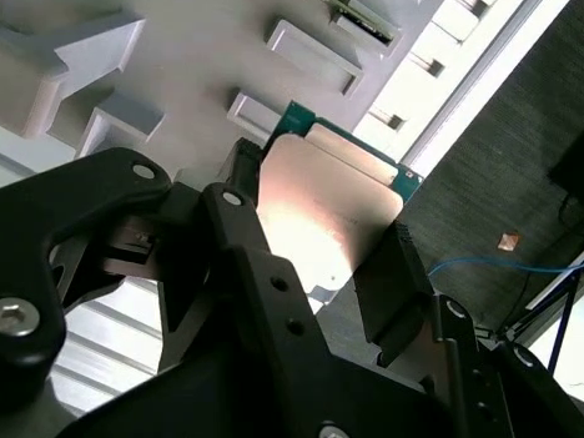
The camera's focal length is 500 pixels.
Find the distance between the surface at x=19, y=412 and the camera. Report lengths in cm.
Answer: 6.1 cm, roughly.
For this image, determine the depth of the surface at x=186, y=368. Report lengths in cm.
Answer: Looks like 7.2 cm.
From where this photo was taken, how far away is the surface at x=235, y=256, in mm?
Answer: It's 90 mm away.
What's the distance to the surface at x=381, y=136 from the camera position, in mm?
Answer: 328 mm or so.
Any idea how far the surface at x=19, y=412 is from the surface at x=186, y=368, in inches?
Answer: 0.9 in
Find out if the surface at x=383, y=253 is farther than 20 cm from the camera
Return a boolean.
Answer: False
